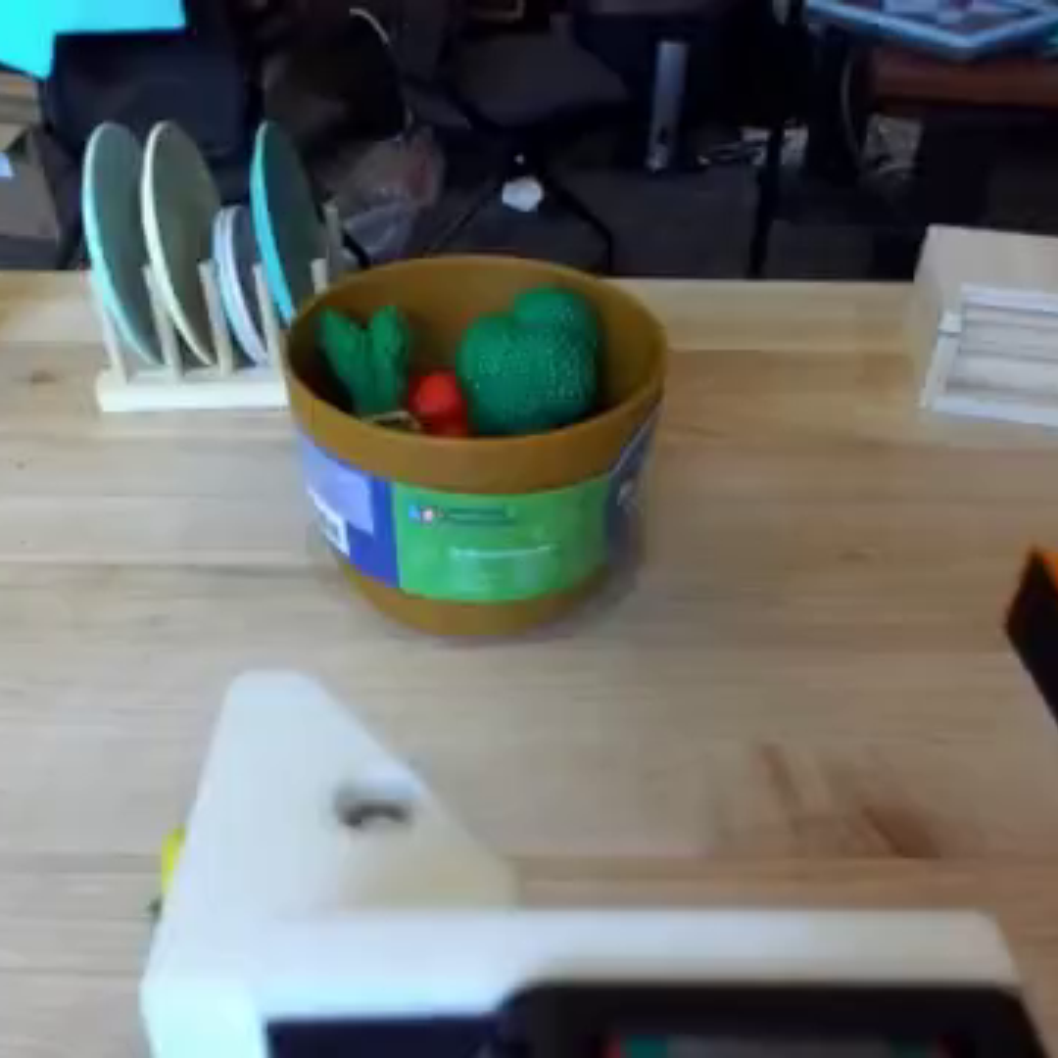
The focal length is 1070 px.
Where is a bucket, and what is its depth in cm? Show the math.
Pixel: (477, 524)
Opposite edges: (301, 445), (648, 445)
Size in pixels = 648 - 301 = 347 px
Real size ≈ 11.9 cm
Depth = focal length × real size / size in pixels = 1070 × 11.9 / 347 = 36.7 cm
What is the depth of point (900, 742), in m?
0.371
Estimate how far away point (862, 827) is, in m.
0.343
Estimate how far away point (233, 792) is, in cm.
16.1
